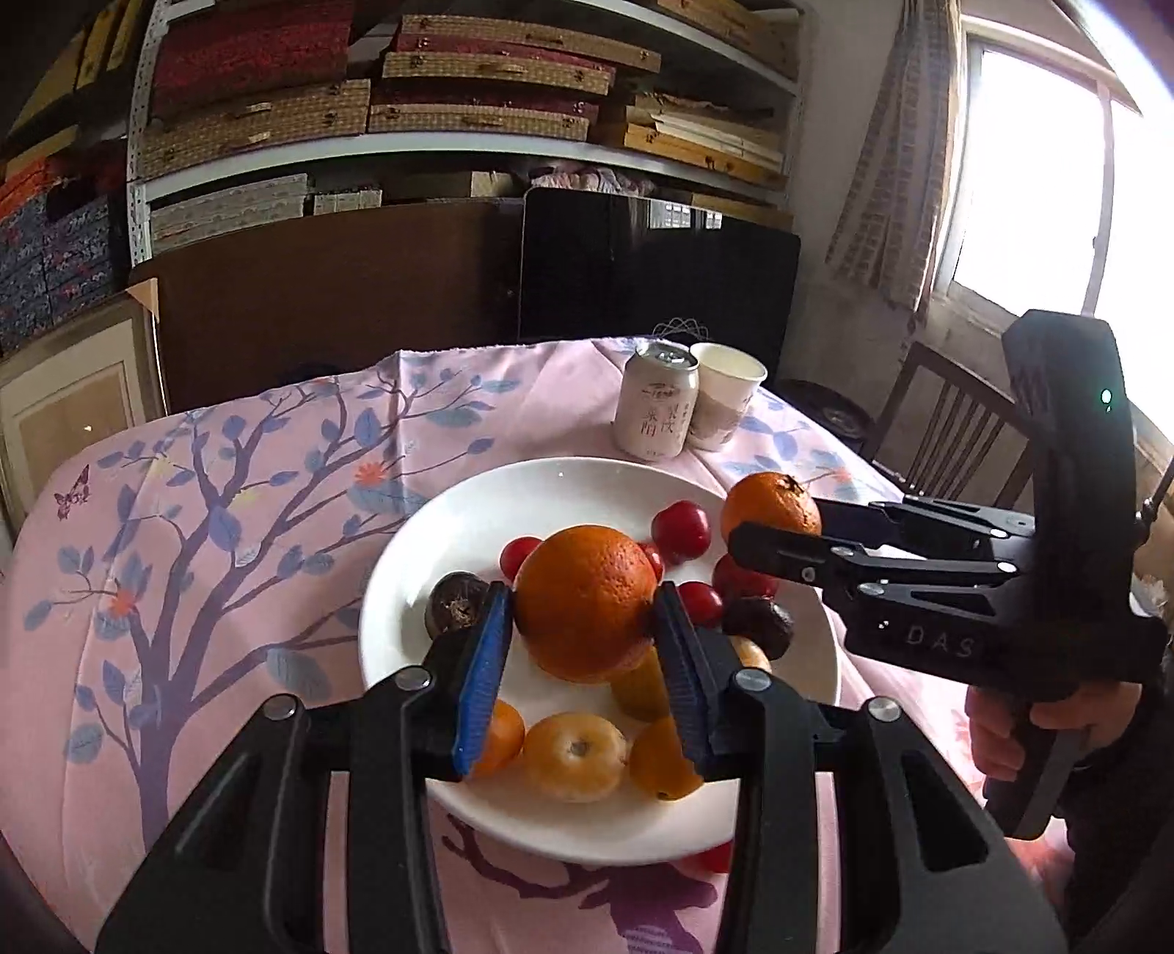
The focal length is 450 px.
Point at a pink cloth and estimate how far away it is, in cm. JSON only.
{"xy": [238, 568], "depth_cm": 23.1}
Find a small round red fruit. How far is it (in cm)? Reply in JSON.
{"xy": [682, 534], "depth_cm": 27.3}
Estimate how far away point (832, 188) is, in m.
1.09
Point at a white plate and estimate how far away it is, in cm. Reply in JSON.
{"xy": [462, 528], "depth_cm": 26.6}
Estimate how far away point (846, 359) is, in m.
1.29
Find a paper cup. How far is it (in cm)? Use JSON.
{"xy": [731, 376], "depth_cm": 35.4}
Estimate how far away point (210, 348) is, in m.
0.70
